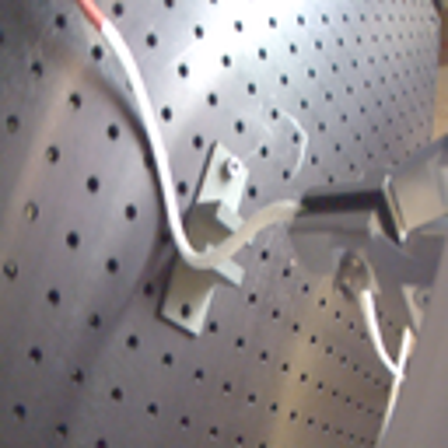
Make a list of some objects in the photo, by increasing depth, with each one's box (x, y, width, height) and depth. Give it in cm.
1. white cable: [102, 21, 199, 249]; 19.5 cm
2. metal mounting bracket: [161, 144, 87, 192]; 19.9 cm
3. silver screw: [224, 154, 18, 24]; 23.0 cm

